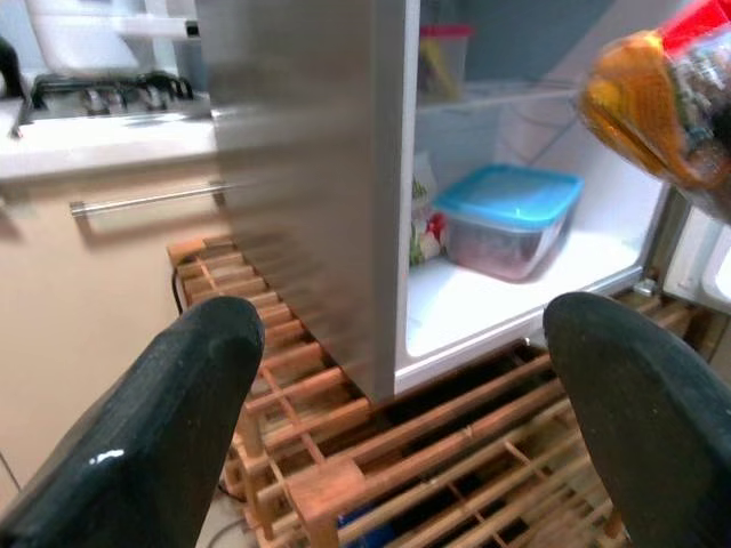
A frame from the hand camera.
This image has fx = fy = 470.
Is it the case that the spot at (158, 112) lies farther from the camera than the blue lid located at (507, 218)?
Yep

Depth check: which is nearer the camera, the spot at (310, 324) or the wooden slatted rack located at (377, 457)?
The wooden slatted rack located at (377, 457)

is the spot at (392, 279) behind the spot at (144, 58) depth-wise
Nope

